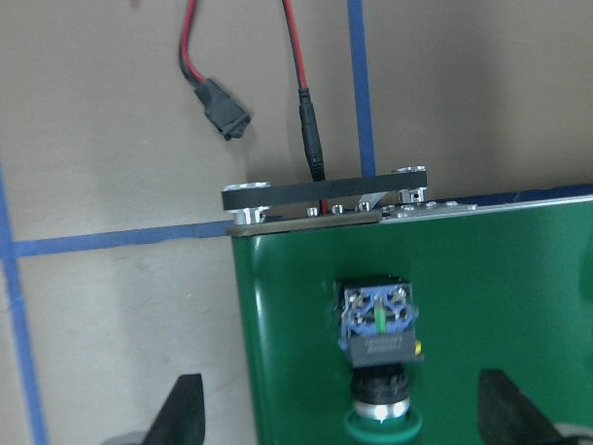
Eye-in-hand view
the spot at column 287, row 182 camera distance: 11.9 in.
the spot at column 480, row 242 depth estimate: 9.6 in.
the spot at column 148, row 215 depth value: 11.6 in.
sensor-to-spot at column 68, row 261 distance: 11.5 in.
